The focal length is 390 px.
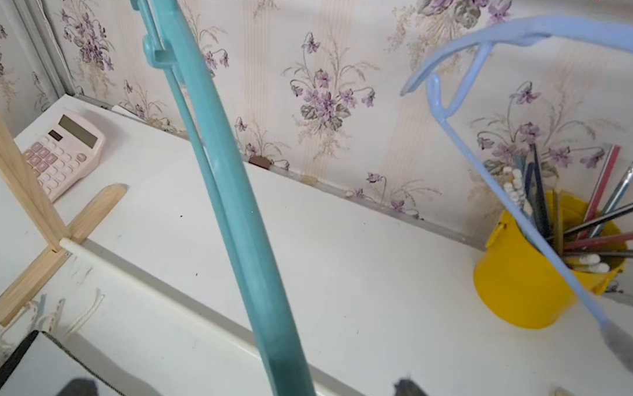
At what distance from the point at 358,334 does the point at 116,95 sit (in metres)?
0.559

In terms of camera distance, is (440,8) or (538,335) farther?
(538,335)

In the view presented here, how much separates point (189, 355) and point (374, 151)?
339 millimetres

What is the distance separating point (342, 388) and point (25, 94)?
27.46 inches

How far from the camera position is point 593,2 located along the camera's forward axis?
38.2cm

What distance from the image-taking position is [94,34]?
1.943ft

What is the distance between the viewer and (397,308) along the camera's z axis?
498mm

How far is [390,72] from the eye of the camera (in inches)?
18.85

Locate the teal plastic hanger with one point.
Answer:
(214,168)

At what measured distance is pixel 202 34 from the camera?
52.5 cm

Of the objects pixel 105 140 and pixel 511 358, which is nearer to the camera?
pixel 511 358

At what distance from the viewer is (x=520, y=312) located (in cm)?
48.9

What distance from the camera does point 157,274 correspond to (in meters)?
0.479

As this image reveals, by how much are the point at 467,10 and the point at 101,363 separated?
0.517 meters

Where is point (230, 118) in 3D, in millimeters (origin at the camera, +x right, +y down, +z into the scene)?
(-139, -119, 607)

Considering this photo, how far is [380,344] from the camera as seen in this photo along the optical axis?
0.470 meters

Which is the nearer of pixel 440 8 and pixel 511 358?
pixel 440 8

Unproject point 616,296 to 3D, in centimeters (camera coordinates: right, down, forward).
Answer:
(35.0, 10.8, 57.0)
